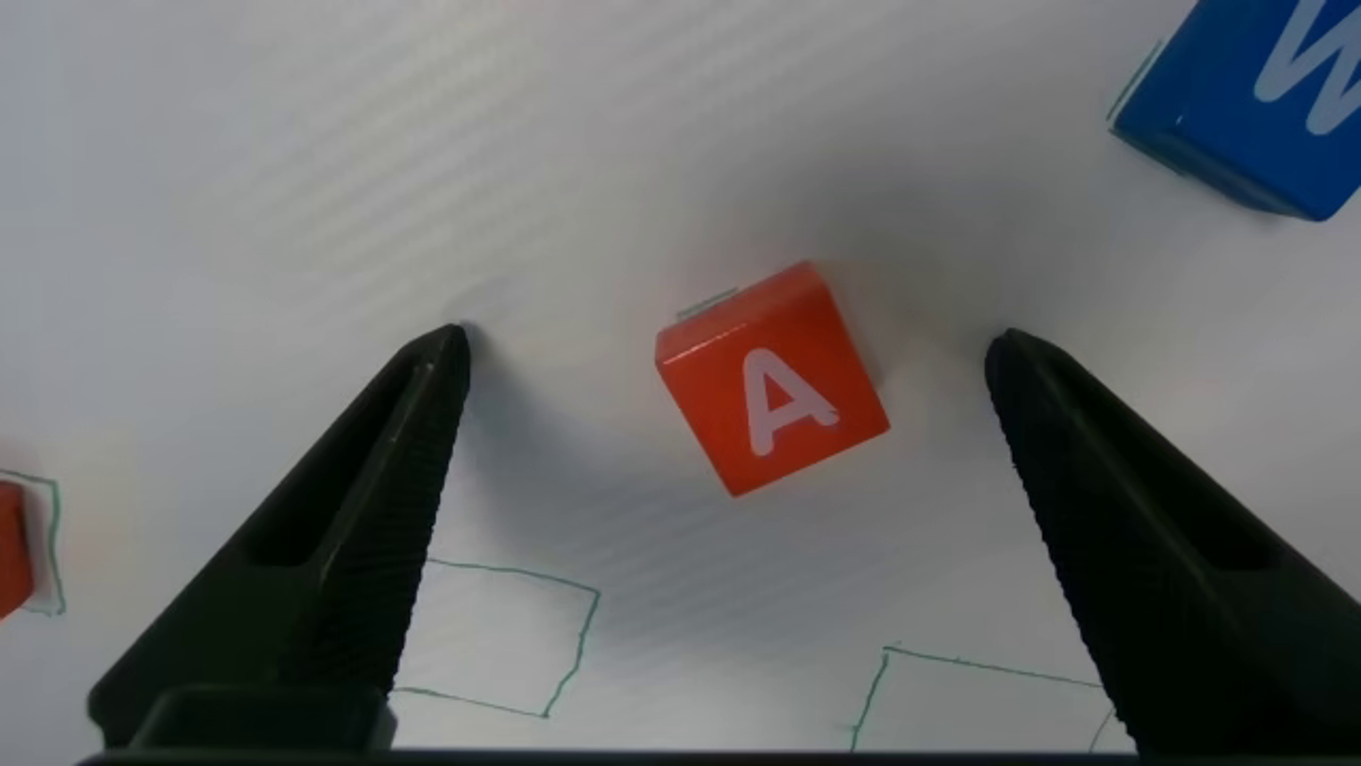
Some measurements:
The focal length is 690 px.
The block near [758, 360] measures 2.9 cm across.
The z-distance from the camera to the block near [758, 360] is 10.9 cm.
